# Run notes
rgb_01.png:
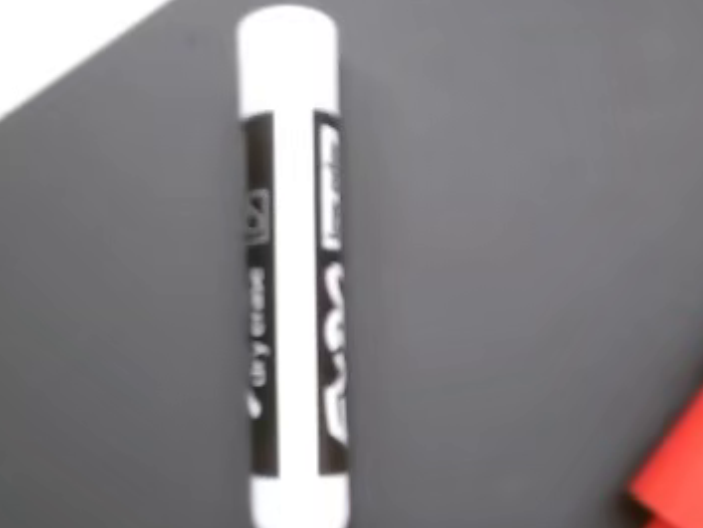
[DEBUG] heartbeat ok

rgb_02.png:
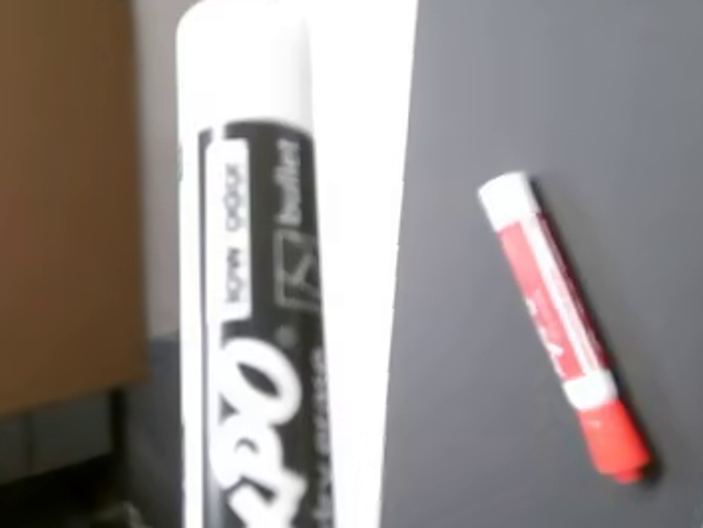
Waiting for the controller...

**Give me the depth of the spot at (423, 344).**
about 0.361 m

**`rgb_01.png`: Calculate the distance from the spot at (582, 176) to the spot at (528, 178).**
about 0.009 m

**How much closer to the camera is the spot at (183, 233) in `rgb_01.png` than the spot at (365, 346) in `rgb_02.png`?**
0.248 m

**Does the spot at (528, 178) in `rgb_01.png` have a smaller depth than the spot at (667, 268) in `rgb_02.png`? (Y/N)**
Y

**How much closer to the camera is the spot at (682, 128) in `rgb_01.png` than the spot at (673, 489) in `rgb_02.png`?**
0.146 m

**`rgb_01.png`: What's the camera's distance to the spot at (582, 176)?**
about 0.127 m

